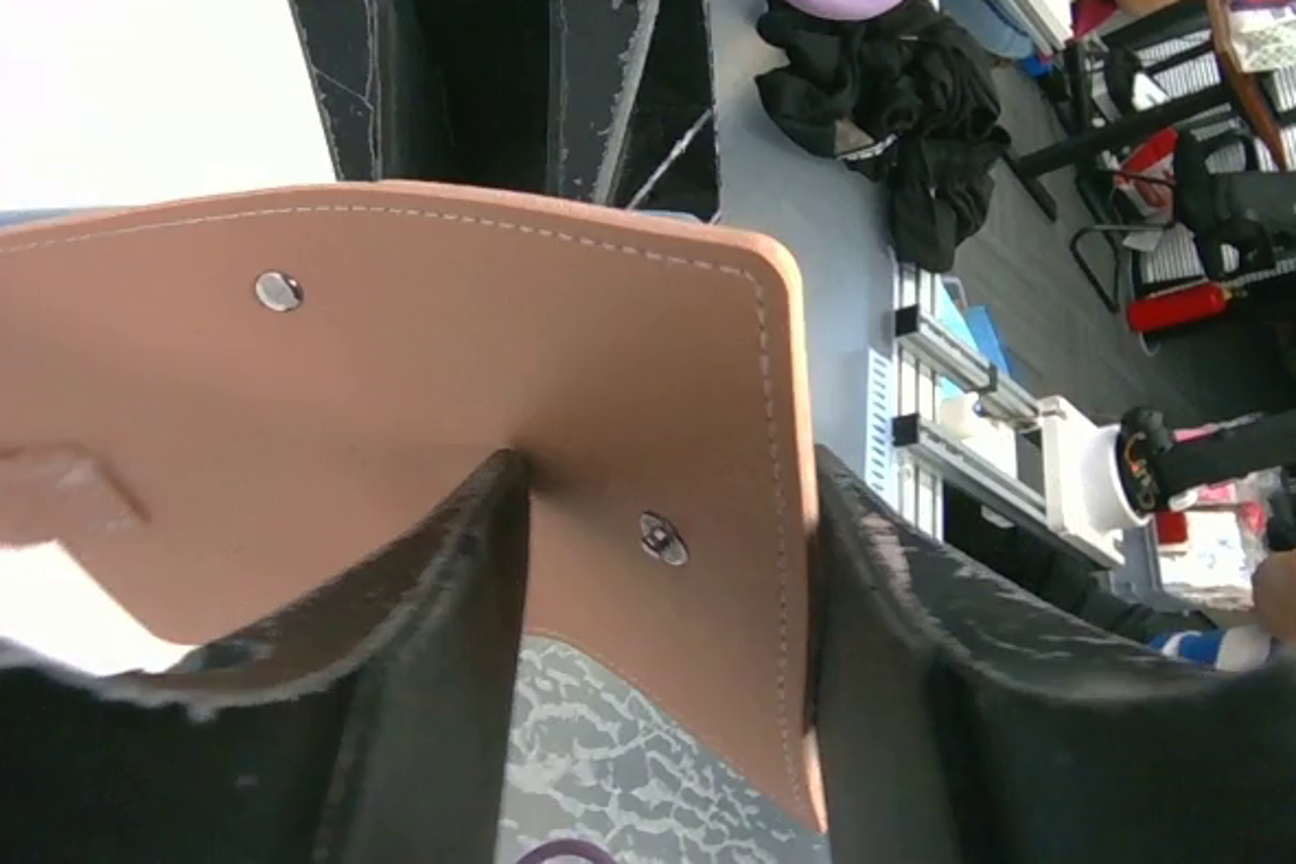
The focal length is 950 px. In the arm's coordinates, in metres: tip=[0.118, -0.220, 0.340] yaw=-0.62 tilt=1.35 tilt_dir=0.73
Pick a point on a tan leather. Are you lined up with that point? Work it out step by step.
Tan leather: pixel (572, 333)
Going straight down, the gripper lands at: (87, 616)
Error right in the picture ≈ -0.031 m (as if seen from straight overhead; perspective puts the point's pixel right of the landing spot)
Error up in the picture ≈ 0.009 m
Picture right, in the arm's axes = (cos(yaw), sin(yaw)) = (cos(-0.62), sin(-0.62)) = (0.814, -0.581)
Picture up, in the arm's axes = (-sin(yaw), cos(yaw)) = (0.581, 0.814)
Move = error right × picture right + error up × picture up = -0.031 × (0.814, -0.581) + 0.009 × (0.581, 0.814) = (-0.020, 0.025) m
New position = tip + move = (0.118, -0.220) + (-0.020, 0.025) = (0.098, -0.195) m
Length of the move = √((-0.020)² + 0.025²) = 0.032 m
Lined up (within 0.02 m)? 0.032 ≥ 0.02, so no
